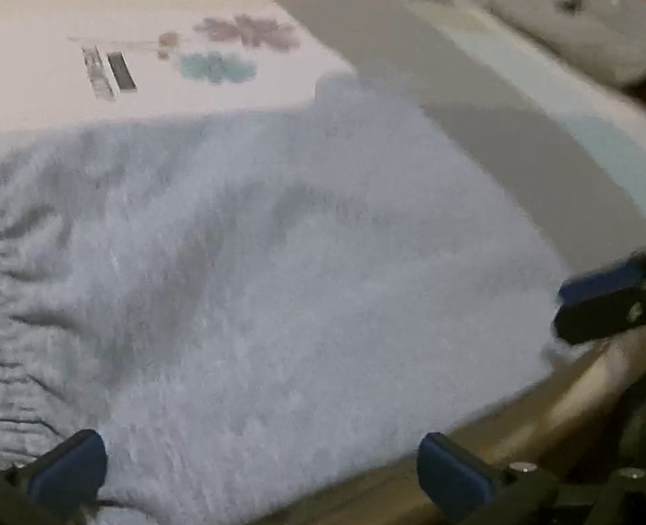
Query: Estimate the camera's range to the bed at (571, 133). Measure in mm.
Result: roughly 538mm
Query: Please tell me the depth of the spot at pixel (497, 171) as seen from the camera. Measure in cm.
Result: roughly 39.7cm
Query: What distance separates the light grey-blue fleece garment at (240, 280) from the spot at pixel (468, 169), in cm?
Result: roughly 22.6cm
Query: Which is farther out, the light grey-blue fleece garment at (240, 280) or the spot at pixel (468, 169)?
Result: the spot at pixel (468, 169)
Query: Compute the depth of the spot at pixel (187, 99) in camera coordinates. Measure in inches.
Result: roughly 14.2in
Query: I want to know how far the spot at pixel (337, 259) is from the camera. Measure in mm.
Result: roughly 233mm
